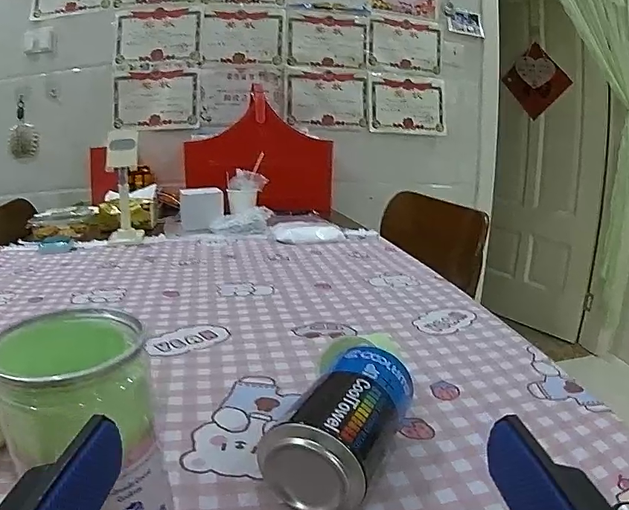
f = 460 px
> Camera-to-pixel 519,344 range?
18.6 inches
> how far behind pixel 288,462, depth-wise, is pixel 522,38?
74.4 inches
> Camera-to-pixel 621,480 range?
9.6 inches
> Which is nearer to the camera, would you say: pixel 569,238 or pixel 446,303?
pixel 446,303
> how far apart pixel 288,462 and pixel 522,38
100.9 inches
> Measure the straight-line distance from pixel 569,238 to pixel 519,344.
77.6 inches
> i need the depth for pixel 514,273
94.9 inches
